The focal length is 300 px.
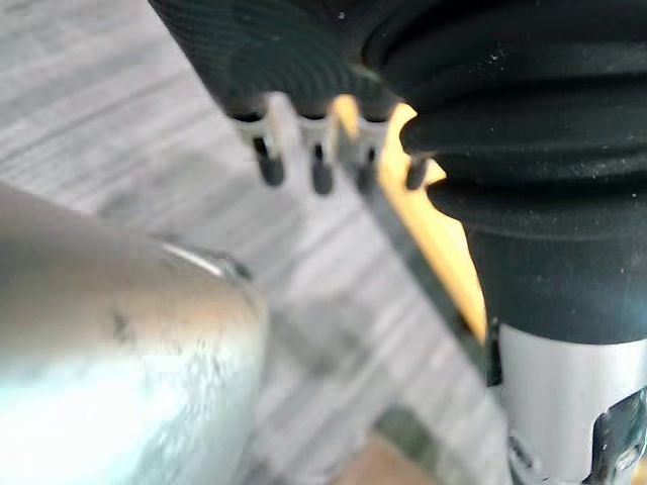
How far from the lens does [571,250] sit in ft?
0.21

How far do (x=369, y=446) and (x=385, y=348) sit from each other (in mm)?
184

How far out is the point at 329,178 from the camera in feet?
0.53

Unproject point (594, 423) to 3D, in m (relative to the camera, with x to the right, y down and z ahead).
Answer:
(0.078, 0.050, 0.091)

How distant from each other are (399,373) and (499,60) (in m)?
0.69

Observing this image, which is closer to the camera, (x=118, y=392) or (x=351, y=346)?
(x=118, y=392)

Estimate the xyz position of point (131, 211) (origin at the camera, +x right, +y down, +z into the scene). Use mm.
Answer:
(-308, -65, 477)

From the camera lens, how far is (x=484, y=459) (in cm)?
75.3

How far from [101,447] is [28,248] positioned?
57 mm

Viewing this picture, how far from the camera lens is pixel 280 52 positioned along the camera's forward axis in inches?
2.92

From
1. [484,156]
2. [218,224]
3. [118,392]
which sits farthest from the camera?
[218,224]

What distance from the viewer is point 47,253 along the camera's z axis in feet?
0.29

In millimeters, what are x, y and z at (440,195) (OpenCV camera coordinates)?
(29, -15, 81)

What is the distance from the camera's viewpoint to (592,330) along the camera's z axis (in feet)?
0.24

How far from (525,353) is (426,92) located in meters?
0.07

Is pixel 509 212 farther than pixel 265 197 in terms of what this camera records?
No

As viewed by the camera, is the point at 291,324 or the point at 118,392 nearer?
the point at 118,392

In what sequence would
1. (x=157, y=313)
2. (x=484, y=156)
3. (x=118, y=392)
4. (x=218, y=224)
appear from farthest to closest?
1. (x=218, y=224)
2. (x=157, y=313)
3. (x=118, y=392)
4. (x=484, y=156)

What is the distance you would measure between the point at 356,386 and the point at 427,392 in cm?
18.6

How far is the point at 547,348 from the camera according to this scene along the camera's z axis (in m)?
0.08

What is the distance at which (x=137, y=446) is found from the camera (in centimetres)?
8.7

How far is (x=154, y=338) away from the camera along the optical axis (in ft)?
0.33

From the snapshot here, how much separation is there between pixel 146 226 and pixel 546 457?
53.6 centimetres
